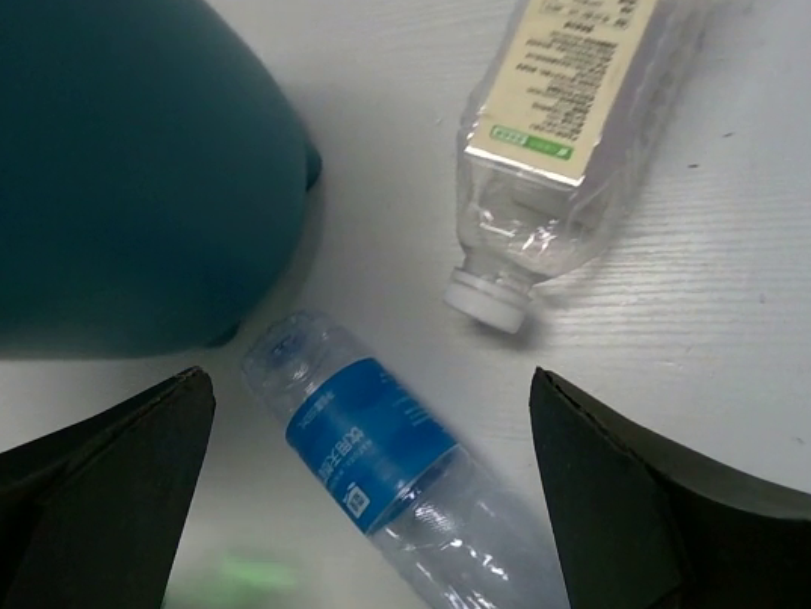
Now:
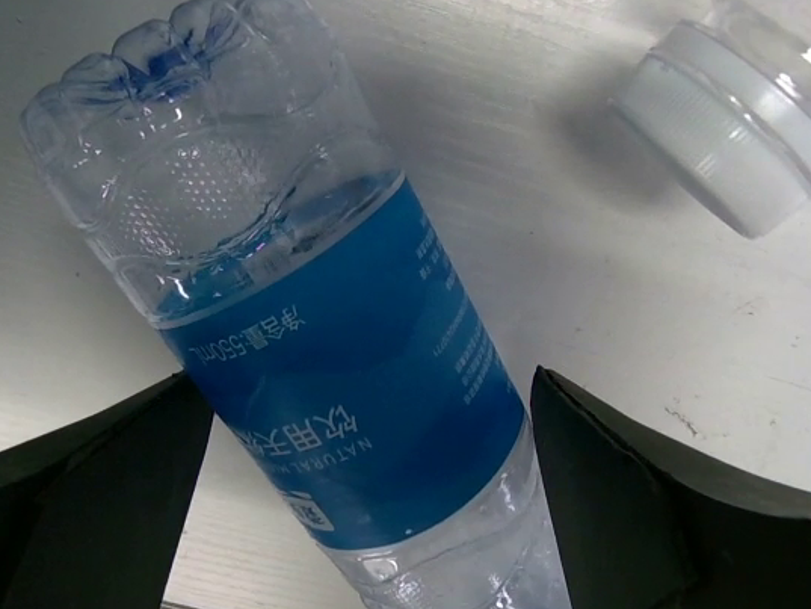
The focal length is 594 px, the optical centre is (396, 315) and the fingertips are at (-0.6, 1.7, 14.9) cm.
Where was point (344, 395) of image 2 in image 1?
[357, 426]
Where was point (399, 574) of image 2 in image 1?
[404, 528]
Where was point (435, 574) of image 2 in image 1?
[421, 522]
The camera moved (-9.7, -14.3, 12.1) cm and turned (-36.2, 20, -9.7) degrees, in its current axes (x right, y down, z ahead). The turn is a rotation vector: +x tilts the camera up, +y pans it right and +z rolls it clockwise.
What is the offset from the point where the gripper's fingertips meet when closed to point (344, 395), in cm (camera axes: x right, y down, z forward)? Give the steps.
Match in image 1: (357, 426)
Lens distortion: small
Corrected for the turn = (357, 426) rotated by (36.2, -20, 9.7) degrees = (126, -13)
Shift in y = -13 - 395 = -408 px
Pixels from centre = -13 - 315 = -328 px
Depth = (focal length * move down - pixels from centre * move ahead) / shift = (594 * (-14.3) - (-328) * 12.1) / (-408) = (-8494.2 - (-3968.8)) / (-408) = -4525.4 / (-408) = 11.1 cm
Right of the camera = (x - centre x) * depth / focal length = (344 - 396) * 11.1 / 594 = -1.0 cm
Down from the camera = (y - centre y) * depth / focal length = (395 - 315) * 11.1 / 594 = 1.5 cm
From the fingertips = (right, down, depth) - fingertips = (-1.0, 1.5, 11.1) - (-0.6, 1.7, 14.9) = (-0.4, -0.2, -3.8) cm
Would the fingertips close on that exact spot? no
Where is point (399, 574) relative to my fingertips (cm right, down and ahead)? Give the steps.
Match in image 1: (404, 528)
Lens distortion: small
Corrected for the turn = (404, 528) rotated by (36.2, -20, 9.7) degrees = (179, 117)
Shift in y = 117 - 574 = -457 px
Pixels from centre = 117 - 315 = -198 px
Depth = (focal length * move down - pixels from centre * move ahead) / shift = (594 * (-14.3) - (-198) * 12.1) / (-457) = (-8494.2 - (-2395.8)) / (-457) = -6098.4 / (-457) = 13.3 cm
Right of the camera = (x - centre x) * depth / focal length = (399 - 396) * 13.3 / 594 = 0.1 cm
Down from the camera = (y - centre y) * depth / focal length = (574 - 315) * 13.3 / 594 = 5.8 cm
From the fingertips = (right, down, depth) - fingertips = (0.1, 5.8, 13.3) - (-0.6, 1.7, 14.9) = (0.7, 4.1, -1.6) cm
Would the fingertips close on that exact spot? maybe
